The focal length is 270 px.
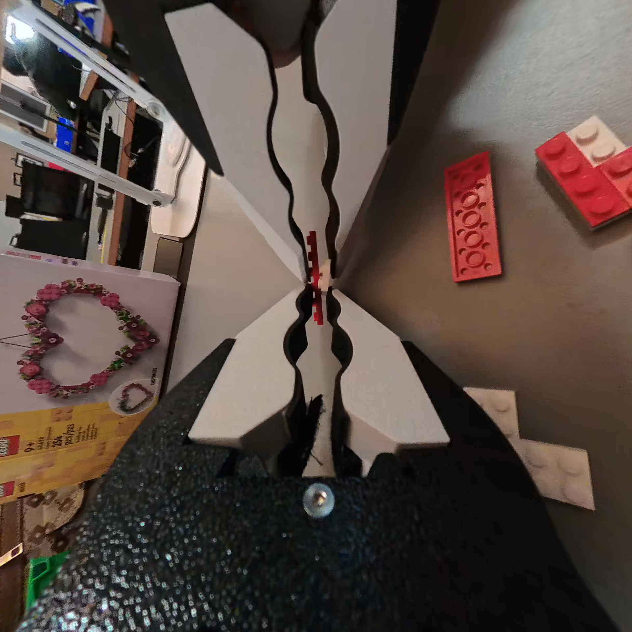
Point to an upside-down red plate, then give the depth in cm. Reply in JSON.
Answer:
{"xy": [473, 219], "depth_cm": 10.5}

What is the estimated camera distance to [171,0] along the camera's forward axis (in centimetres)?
7.0

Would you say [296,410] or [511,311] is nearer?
[296,410]

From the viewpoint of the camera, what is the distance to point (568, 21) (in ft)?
0.298

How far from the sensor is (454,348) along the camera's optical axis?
109 millimetres

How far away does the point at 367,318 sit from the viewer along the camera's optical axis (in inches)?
4.23

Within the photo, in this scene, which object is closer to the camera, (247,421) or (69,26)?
(247,421)

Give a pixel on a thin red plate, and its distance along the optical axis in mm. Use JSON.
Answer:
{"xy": [314, 246], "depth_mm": 136}

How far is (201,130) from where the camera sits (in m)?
0.087

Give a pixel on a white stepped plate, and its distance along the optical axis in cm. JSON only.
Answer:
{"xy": [533, 455], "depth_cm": 8.7}

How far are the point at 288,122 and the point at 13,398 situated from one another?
33.4cm

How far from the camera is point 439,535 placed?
0.149 feet

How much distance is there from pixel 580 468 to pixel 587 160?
9.3cm

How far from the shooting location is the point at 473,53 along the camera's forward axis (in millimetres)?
111

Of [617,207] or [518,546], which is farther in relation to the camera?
[617,207]

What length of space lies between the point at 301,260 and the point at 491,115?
95 mm

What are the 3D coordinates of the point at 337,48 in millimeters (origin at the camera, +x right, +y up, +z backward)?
(6, 80, -80)

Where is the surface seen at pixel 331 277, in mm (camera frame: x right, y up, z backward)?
(9, 22, -155)

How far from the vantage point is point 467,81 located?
11.2 centimetres

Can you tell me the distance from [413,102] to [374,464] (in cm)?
15.6
